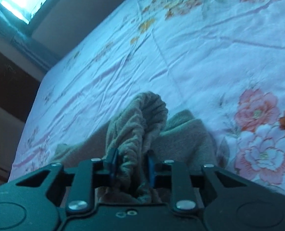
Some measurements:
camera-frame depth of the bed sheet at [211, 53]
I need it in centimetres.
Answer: Roughly 27.7 centimetres.
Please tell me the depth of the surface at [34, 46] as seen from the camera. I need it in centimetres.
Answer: I'd estimate 146.5 centimetres.
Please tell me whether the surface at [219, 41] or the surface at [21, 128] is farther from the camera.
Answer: It would be the surface at [21, 128].
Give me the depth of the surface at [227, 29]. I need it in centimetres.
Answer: Depth: 28.0 centimetres.
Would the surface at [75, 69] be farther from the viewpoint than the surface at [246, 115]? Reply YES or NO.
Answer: YES
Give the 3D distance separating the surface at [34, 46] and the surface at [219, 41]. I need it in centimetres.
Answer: Straight line: 175.3 centimetres.
